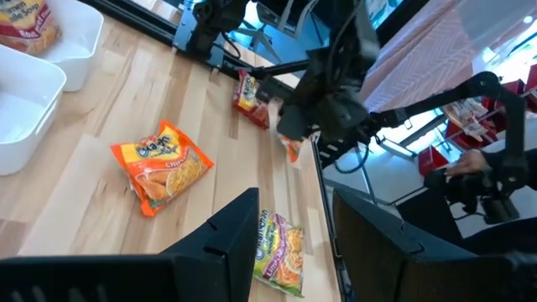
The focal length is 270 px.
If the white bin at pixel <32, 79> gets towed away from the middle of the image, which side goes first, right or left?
left
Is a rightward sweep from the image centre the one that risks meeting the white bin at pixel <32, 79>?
no
